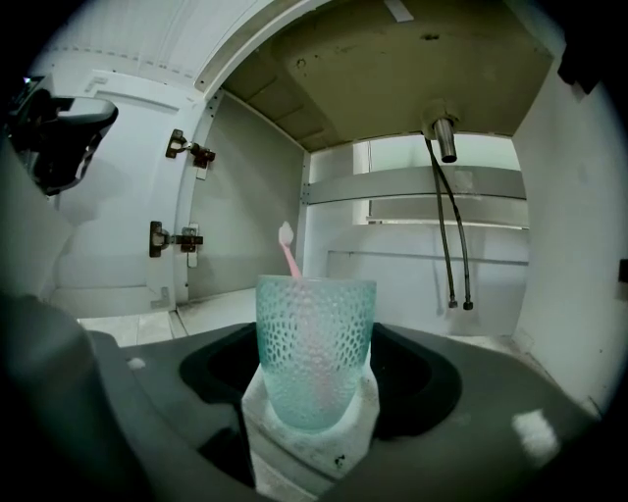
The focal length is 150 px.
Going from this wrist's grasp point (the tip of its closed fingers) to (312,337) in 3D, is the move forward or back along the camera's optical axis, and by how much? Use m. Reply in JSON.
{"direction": "back", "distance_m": 0.044}

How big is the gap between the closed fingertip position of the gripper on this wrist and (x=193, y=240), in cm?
27.3

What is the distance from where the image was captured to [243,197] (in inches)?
13.91

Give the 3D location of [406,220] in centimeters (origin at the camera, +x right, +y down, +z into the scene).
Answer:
(35.9, -11.5, 51.3)

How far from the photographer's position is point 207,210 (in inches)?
10.94

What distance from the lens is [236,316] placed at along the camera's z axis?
0.251m

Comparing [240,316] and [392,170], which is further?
[392,170]

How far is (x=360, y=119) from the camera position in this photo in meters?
0.271

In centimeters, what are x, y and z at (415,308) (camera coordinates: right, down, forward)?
(32.0, 18.5, 39.5)

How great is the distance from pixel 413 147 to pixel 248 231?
0.728 meters

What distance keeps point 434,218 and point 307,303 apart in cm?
60.8

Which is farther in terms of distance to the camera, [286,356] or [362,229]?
[362,229]

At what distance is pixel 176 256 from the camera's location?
227 mm

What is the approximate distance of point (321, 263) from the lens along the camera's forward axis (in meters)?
0.581

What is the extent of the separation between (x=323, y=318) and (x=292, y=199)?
0.508m

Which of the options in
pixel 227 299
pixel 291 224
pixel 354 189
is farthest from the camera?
pixel 291 224

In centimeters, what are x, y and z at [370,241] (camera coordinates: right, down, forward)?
(19.0, -2.7, 47.9)

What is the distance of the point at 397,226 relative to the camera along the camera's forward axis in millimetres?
428

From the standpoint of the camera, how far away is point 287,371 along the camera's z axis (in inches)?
2.53

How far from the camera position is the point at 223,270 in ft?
1.058

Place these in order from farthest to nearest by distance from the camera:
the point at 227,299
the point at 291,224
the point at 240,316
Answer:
the point at 291,224 > the point at 227,299 > the point at 240,316

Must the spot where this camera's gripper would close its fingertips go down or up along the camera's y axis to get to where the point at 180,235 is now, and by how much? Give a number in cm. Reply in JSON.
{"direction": "up", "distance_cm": 7.9}

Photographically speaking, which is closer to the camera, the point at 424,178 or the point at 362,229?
the point at 424,178

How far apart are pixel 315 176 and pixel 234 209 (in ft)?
1.237

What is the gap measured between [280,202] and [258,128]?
0.240 meters

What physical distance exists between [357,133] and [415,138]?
40.3cm

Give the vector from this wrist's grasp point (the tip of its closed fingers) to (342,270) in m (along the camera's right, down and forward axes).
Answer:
(0.114, 0.022, 0.428)
